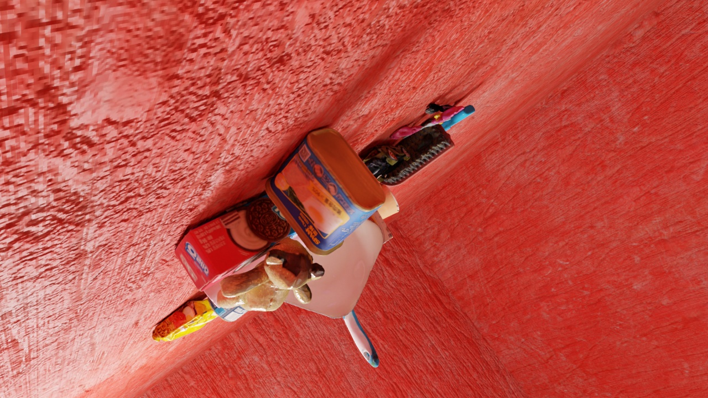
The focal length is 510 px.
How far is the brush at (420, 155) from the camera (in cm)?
89.0
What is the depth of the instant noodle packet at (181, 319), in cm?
93.2
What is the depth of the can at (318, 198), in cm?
50.9
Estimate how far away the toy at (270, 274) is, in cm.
55.1
